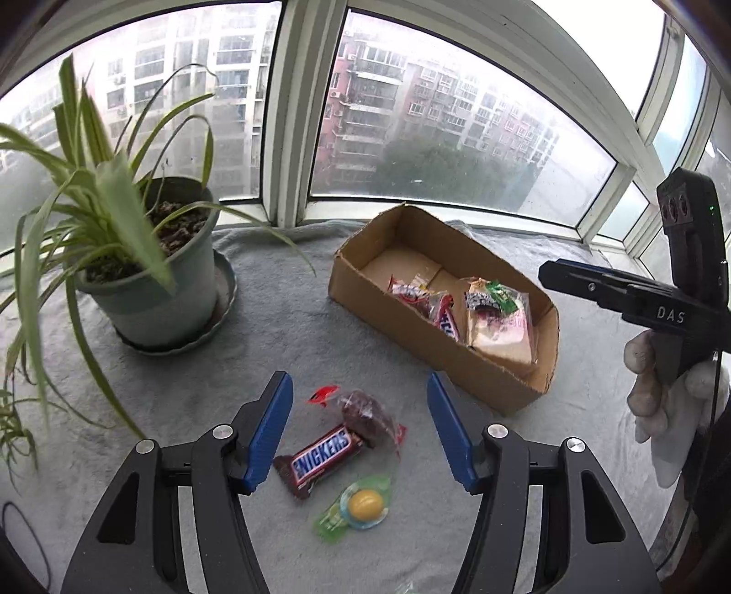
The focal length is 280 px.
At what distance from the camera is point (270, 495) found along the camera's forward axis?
0.577 feet

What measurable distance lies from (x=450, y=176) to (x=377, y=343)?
0.333 meters

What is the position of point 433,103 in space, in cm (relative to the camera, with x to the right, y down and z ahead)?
(10.5, -28.7, 31.9)

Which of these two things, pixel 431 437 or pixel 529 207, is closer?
pixel 431 437

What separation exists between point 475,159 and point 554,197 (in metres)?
0.319

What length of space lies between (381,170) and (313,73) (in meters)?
0.209

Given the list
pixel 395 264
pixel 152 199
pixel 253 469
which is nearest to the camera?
pixel 253 469

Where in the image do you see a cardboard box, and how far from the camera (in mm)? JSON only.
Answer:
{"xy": [480, 379], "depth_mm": 249}

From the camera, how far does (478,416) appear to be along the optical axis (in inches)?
3.22

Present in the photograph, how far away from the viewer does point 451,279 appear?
1.254ft

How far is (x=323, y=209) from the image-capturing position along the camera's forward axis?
395 mm

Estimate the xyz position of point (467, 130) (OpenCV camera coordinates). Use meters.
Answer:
(0.173, -0.279, 0.368)

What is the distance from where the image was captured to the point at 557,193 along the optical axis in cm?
54.1

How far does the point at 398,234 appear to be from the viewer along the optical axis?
15.77 inches

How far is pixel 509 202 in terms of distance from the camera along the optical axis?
52.6 cm

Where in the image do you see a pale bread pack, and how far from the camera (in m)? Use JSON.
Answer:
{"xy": [502, 333], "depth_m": 0.283}

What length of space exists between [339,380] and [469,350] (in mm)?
122

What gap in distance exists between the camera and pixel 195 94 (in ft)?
0.709

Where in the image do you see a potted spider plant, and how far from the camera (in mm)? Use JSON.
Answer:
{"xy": [150, 283], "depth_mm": 153}

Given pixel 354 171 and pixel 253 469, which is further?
pixel 354 171
